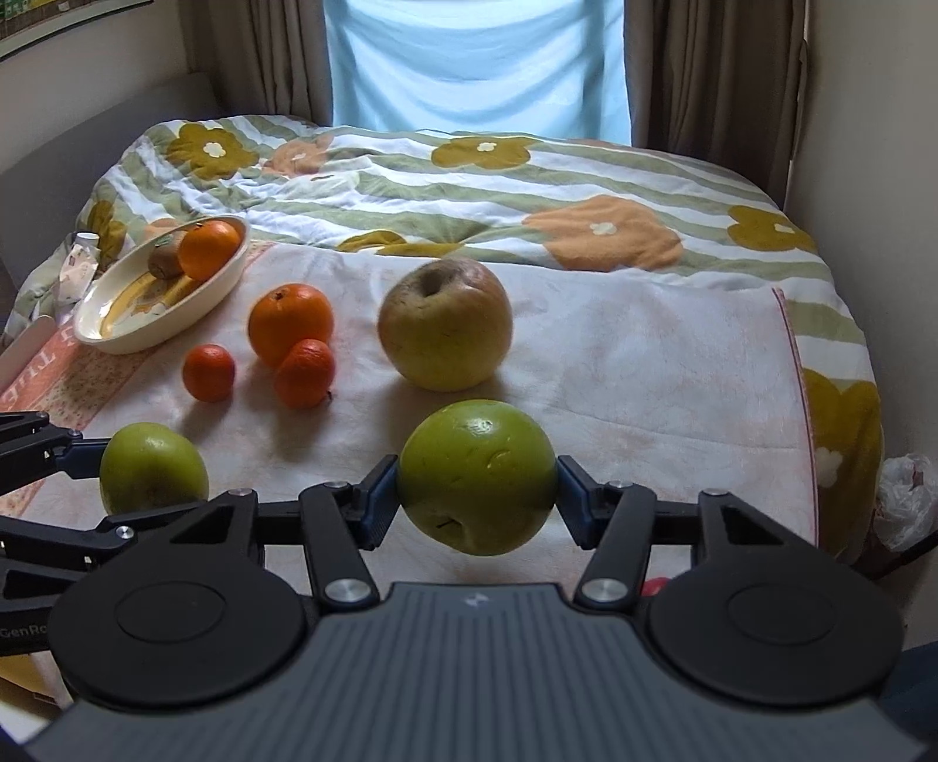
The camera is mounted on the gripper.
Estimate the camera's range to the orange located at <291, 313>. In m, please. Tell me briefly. From where the picture was taken, the orange located at <291, 313> is about 0.244m away.
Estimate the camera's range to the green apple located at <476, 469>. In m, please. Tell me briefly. From where the picture was taken, the green apple located at <476, 469> is about 0.114m away.
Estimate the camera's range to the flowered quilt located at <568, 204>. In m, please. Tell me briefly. From where the picture was taken, the flowered quilt located at <568, 204> is about 0.820m away.
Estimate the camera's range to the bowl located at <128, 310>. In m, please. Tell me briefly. From where the picture was taken, the bowl located at <128, 310> is about 0.325m away.
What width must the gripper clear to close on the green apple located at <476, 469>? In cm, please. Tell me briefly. The green apple located at <476, 469> measures 4.6cm across.
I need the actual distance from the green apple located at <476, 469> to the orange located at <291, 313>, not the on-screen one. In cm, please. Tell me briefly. Straight-line distance, the green apple located at <476, 469> to the orange located at <291, 313>: 17.9cm.
